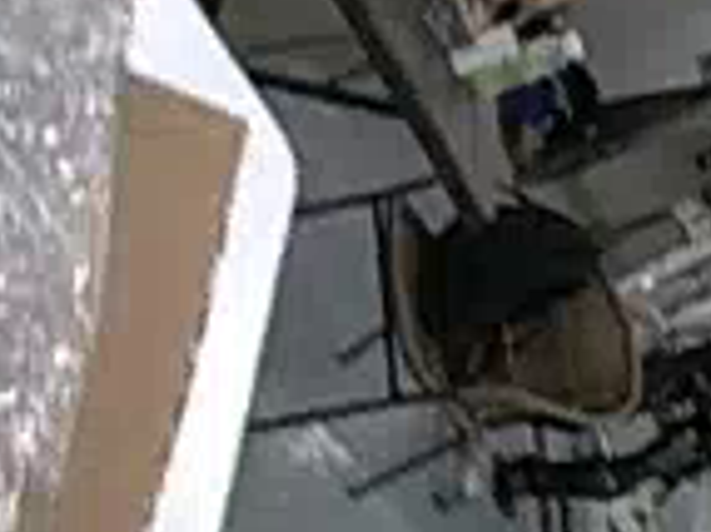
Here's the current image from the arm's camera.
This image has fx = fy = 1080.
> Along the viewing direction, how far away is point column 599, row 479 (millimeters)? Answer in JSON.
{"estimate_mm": 3343}
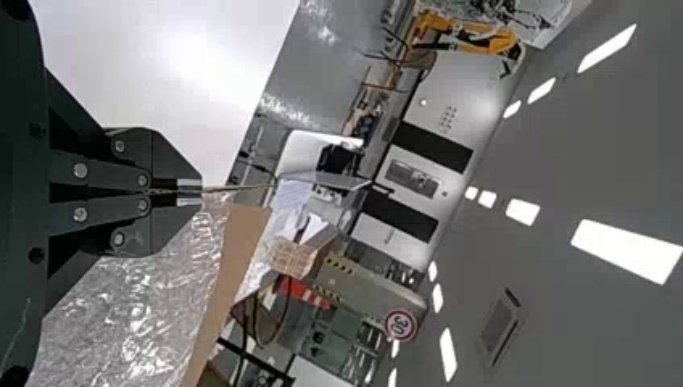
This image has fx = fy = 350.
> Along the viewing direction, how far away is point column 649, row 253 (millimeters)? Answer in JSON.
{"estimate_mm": 2274}
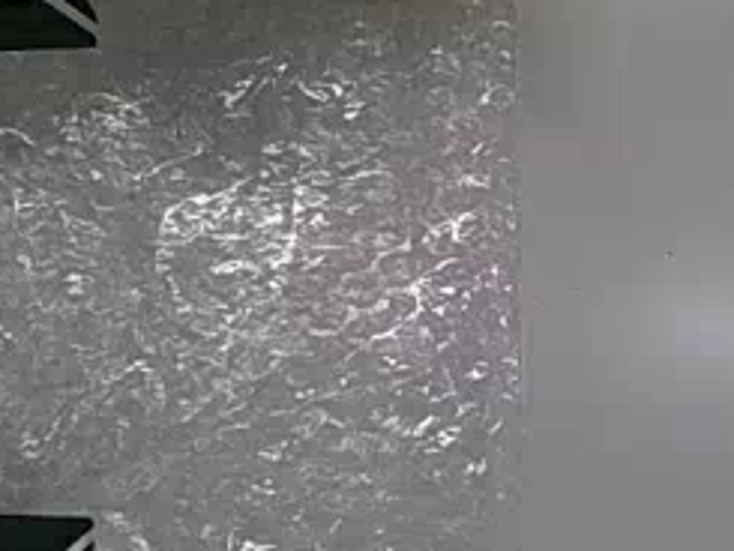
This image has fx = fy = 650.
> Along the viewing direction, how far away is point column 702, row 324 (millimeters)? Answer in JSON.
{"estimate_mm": 260}
